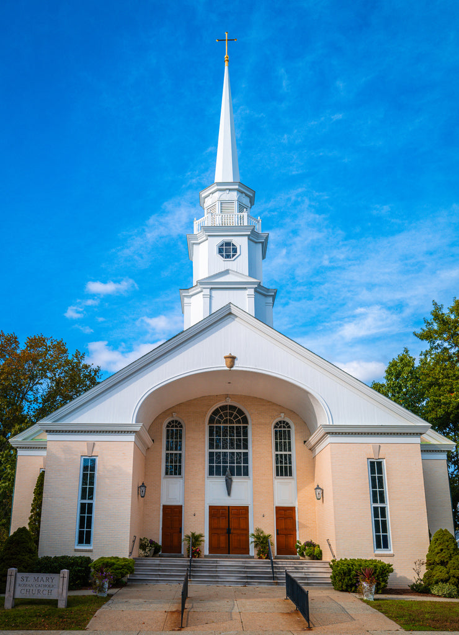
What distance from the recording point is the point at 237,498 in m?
23.2

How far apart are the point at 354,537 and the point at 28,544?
10667mm

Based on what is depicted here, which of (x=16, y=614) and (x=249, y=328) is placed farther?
(x=249, y=328)

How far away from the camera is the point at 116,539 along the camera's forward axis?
1891 cm

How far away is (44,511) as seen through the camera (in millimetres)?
19297

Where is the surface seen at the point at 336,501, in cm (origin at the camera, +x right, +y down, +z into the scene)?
(371, 638, 1956)

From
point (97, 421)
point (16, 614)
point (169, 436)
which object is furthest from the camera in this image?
point (169, 436)

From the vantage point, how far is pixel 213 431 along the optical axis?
79.4ft

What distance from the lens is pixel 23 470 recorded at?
23453mm

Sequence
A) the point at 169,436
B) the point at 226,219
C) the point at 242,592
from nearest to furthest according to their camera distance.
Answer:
the point at 242,592
the point at 169,436
the point at 226,219

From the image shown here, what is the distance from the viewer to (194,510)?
23.0 metres

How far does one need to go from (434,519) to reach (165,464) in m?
10.9

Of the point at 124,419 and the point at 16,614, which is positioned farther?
the point at 124,419

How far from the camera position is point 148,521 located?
2266 centimetres

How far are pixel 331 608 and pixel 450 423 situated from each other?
20817 millimetres

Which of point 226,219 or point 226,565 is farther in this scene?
point 226,219

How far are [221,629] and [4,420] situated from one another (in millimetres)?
24169

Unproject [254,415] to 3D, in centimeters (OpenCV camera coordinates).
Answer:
(108, 423, 2425)

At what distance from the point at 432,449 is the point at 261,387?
7309mm

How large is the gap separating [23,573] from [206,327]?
34.8ft

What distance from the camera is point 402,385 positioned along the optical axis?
118ft

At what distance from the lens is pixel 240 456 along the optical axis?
23.9 meters

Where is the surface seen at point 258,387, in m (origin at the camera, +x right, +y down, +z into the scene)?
(1.20, 2.83, 22.89)
